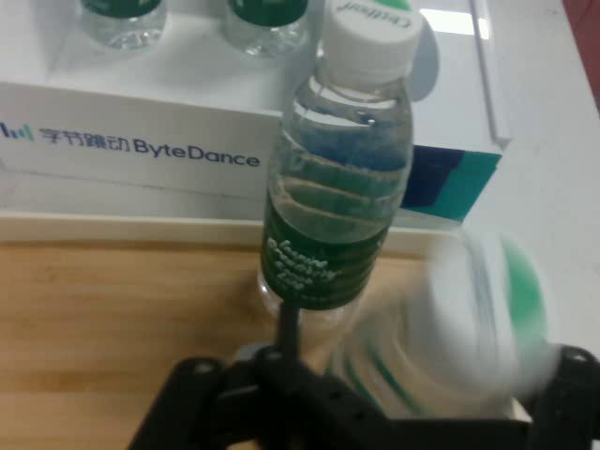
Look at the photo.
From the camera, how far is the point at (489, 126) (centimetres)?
32.3
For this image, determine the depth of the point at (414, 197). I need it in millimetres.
360
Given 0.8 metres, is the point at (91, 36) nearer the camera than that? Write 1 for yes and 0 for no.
1
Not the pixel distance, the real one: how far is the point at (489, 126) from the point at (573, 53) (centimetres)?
23.0
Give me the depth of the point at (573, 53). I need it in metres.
0.492
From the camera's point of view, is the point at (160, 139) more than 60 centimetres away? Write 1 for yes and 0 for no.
0
